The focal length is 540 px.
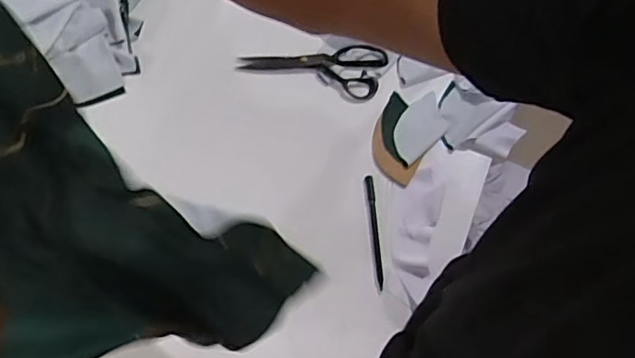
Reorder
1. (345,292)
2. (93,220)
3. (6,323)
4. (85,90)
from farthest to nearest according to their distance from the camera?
(85,90)
(345,292)
(93,220)
(6,323)

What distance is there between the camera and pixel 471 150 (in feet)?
2.553

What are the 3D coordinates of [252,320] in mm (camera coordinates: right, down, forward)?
(-68, 149, 571)

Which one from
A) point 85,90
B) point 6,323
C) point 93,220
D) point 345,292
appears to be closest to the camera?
point 6,323

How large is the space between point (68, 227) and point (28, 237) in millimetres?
36

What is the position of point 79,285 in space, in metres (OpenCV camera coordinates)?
(-0.201, 0.090, 0.458)

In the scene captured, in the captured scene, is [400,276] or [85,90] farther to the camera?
[85,90]

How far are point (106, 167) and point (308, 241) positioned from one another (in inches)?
12.33

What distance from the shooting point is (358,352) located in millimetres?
660

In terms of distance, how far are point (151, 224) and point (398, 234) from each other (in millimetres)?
339

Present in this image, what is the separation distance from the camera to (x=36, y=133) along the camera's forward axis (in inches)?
17.03

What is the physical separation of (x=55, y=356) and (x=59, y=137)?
6.89 inches

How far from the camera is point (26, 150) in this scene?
1.409 ft

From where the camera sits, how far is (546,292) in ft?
1.444

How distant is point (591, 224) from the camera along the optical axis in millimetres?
434

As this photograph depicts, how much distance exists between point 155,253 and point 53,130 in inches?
6.00

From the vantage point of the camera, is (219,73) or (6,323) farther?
(219,73)

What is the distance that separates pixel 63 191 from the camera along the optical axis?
460 millimetres

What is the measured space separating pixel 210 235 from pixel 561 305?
1.026 ft

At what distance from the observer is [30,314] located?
419 mm

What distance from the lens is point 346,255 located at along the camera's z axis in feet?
2.330

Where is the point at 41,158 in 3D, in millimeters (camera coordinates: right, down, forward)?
(-225, -17, 440)

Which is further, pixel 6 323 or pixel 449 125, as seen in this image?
pixel 449 125
